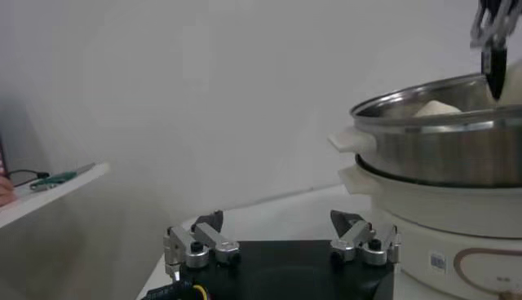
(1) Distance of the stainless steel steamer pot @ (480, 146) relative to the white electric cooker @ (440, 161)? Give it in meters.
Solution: 0.035
